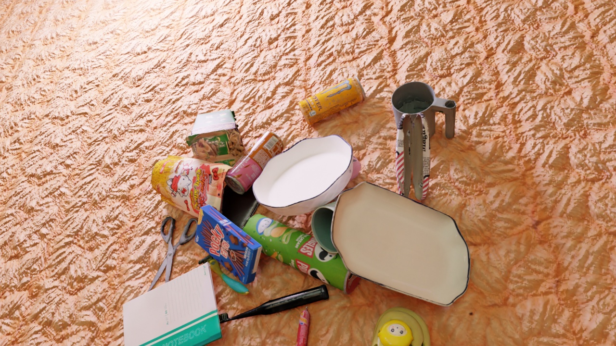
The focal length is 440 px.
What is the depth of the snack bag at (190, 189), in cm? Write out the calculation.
Opposite edges: (151, 176), (223, 193)
Real span across the view ≈ 15.9 cm
Span in the image = √((223 - 151)² + (193 - 176)²) = 74 px
Distance from the camera = focal length · real span / span in the image = 440 · 15.9 / 74 = 94.5 cm
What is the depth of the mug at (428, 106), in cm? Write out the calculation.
Opposite edges: (392, 109), (456, 109)
Real span across the view ≈ 12.6 cm
Span in the image = 456 - 392 = 64 px
Distance from the camera = focal length · real span / span in the image = 440 · 12.6 / 64 = 86.6 cm
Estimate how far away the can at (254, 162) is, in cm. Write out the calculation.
Opposite edges: (279, 137), (230, 188)
Real span across the view ≈ 15.2 cm
Span in the image = √((279 - 230)² + (188 - 137)²) = 71 px
Distance from the camera = focal length · real span / span in the image = 440 · 15.2 / 71 = 94.2 cm
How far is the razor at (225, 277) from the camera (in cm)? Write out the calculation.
Opposite edges: (202, 258), (248, 293)
Real span across the view ≈ 11.1 cm
Span in the image = √((248 - 202)² + (293 - 258)²) = 58 px
Distance from the camera = focal length · real span / span in the image = 440 · 11.1 / 58 = 84.2 cm
